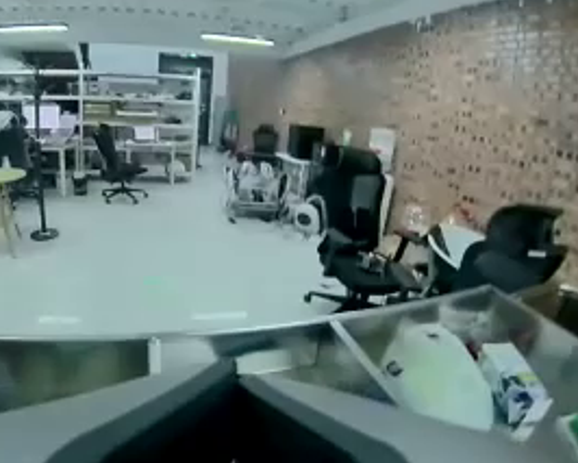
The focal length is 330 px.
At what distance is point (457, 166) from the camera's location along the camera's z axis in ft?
8.223

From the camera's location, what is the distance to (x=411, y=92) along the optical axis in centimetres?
285.5

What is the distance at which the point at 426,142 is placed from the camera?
9.085ft

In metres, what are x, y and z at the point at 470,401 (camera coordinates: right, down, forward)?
(0.178, 0.164, 0.288)

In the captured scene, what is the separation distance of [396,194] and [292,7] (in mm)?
2613

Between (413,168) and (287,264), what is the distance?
144.4 cm

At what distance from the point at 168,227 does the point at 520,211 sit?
10.198ft

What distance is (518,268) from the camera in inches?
41.66

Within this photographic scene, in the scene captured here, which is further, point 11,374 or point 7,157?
point 7,157

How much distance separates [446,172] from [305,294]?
1.524 metres

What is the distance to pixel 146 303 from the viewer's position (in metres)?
2.065

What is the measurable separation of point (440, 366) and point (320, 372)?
0.137 meters

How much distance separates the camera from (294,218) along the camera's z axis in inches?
149.71

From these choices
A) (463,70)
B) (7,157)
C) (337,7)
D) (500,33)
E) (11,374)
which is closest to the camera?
(11,374)

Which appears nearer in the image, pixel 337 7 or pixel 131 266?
pixel 131 266

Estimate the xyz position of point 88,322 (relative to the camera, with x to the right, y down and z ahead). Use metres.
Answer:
(-1.211, 0.591, 1.742)

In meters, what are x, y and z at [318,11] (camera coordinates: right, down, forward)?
(0.452, -2.755, 3.619)

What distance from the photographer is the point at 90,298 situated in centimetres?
195.9

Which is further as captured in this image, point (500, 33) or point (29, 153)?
point (29, 153)

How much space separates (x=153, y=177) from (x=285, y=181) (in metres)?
2.433

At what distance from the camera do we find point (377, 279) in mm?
1901

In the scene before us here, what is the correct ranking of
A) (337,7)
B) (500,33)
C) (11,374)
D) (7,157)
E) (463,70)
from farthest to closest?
(337,7)
(7,157)
(463,70)
(500,33)
(11,374)

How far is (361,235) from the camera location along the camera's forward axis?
2.254m
